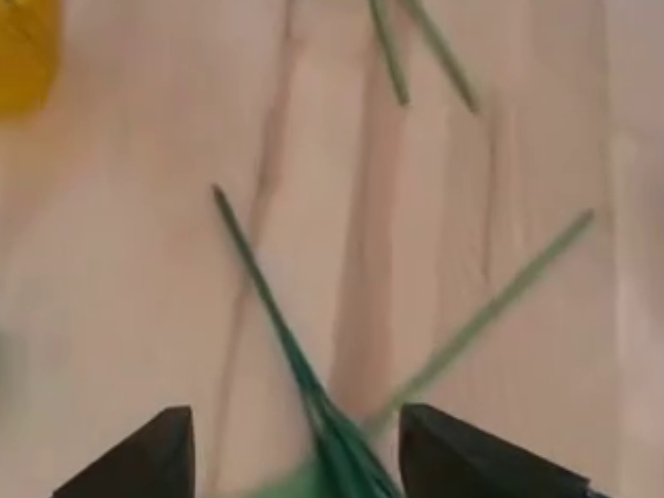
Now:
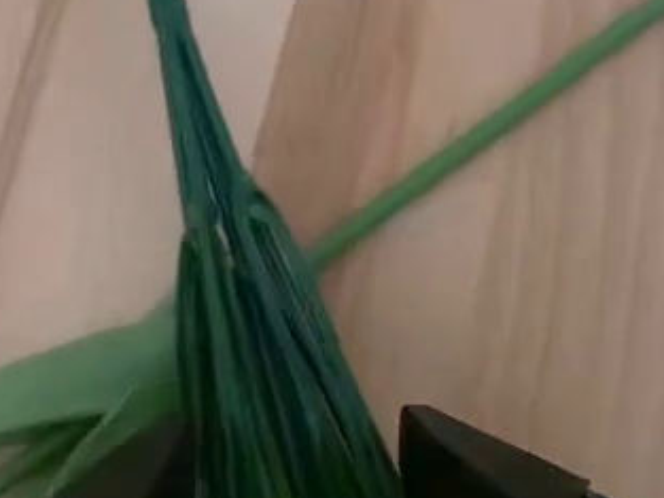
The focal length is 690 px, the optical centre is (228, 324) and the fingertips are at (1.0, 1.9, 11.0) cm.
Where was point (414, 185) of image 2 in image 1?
[402, 396]
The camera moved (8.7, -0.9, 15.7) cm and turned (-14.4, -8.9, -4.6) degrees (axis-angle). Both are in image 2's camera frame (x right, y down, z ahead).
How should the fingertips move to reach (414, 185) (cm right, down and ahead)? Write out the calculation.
In image 1: (402, 396)
Lens distortion: small
Corrected for the turn = (402, 396) rotated by (14.4, 8.9, 4.6) degrees = (523, 240)
Shift in x = 523 − 414 = 109 px
Pixels from centre = 523 − 228 = 295 px
Depth = (focal length × move right − pixels from centre × move ahead) / shift = (690 × 8.7 − 295 × 15.7) / 109 = (6003 − 4631.5) / 109 = 1371.5 / 109 = 12.6 cm
Right of the camera = (x − centre x) × depth / focal length = (414 − 228) × 12.6 / 690 = 3.4 cm
Down from the camera = (y − centre y) × depth / focal length = (185 − 324) × 12.6 / 690 = -2.5 cm
From the fingertips = (right, down, depth) − fingertips = (3.4, -2.5, 12.6) − (1.0, 1.9, 11.0) = (2.4, -4.4, 1.6) cm
Between the fingers? no
